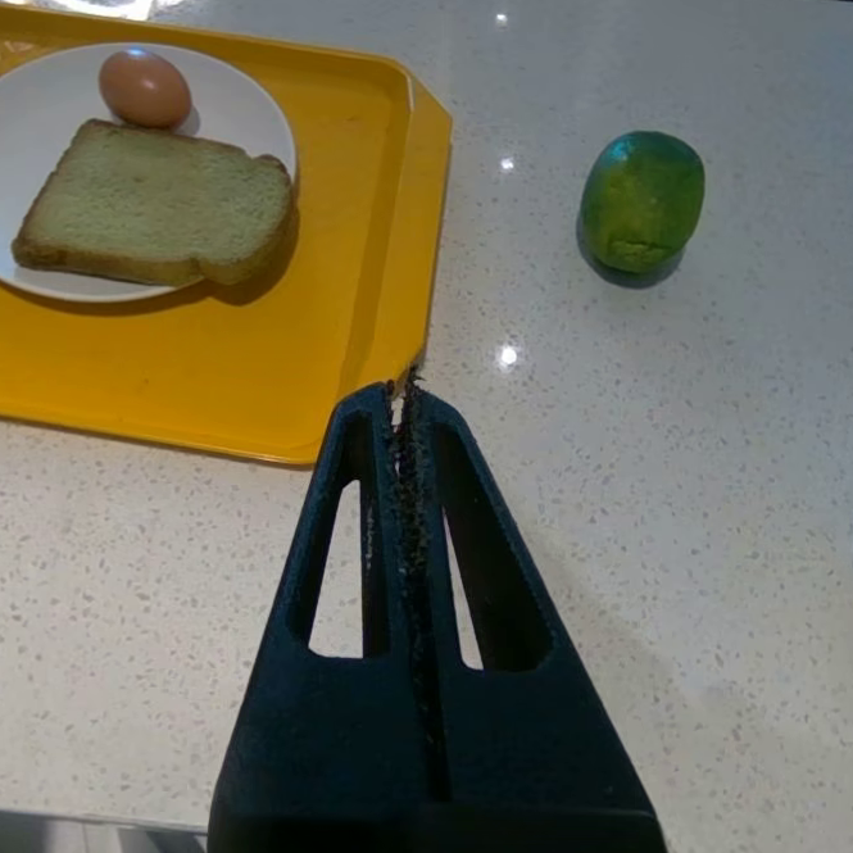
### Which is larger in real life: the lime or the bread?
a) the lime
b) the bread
b)

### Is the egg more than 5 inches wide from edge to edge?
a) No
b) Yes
a)

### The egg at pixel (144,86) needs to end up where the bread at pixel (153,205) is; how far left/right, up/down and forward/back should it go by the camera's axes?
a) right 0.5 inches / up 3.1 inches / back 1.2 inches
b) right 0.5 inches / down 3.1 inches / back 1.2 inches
b)

